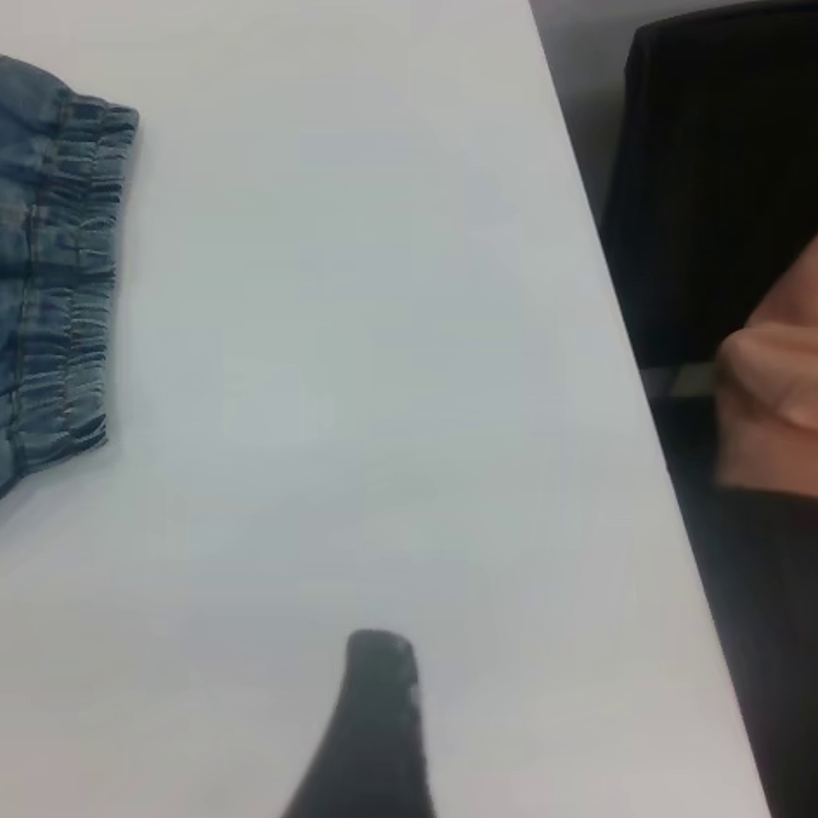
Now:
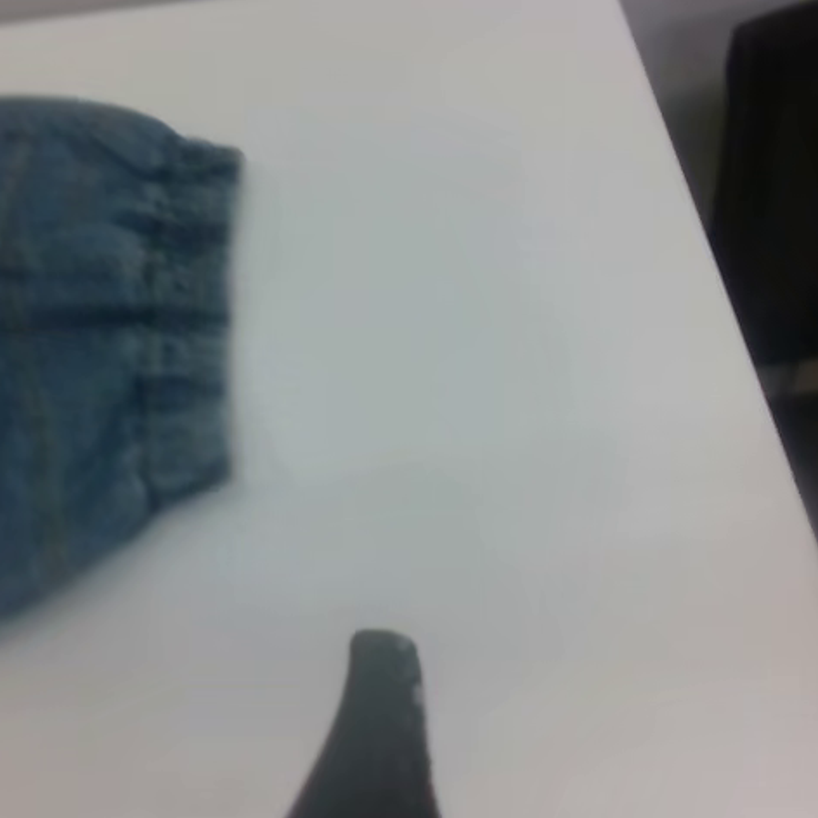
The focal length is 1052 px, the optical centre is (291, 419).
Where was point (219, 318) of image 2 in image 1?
[103, 277]
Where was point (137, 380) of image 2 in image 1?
[11, 337]
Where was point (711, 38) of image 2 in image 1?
[612, 41]
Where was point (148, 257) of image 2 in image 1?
[31, 211]
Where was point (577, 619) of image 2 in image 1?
[450, 598]
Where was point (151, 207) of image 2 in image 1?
[38, 160]
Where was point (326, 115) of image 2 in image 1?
[228, 83]
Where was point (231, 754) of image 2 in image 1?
[85, 728]
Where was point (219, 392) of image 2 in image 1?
[99, 354]
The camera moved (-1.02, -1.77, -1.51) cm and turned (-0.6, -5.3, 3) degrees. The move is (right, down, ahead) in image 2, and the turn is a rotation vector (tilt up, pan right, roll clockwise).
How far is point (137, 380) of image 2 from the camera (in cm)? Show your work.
Match in image 1: (11, 337)
Lens distortion: small
Without the rotation = (11, 337) rotated by (0.6, 5.3, -3) degrees = (109, 340)
Parallax in y = 340 - 380 = -40 px
Pixels from centre = 340 - 419 = -79 px
Depth = (focal length * move down - pixels from centre * move ahead) / parallax = (1052 * (-1.77) - (-79) * (-1.51)) / (-40) = (-1862.04 - 119.29) / (-40) = -1981.33 / (-40) = 49.5 cm
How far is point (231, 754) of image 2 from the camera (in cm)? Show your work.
Match in image 1: (85, 728)
Lens distortion: small
Without the rotation = (85, 728) rotated by (0.6, 5.3, -3) degrees = (201, 720)
Parallax in y = 720 - 754 = -34 px
Pixels from centre = 720 - 419 = 301 px
Depth = (focal length * move down - pixels from centre * move ahead) / parallax = (1052 * (-1.77) - 301 * (-1.51)) / (-34) = (-1862.04 - (-454.51)) / (-34) = -1407.53 / (-34) = 41.4 cm
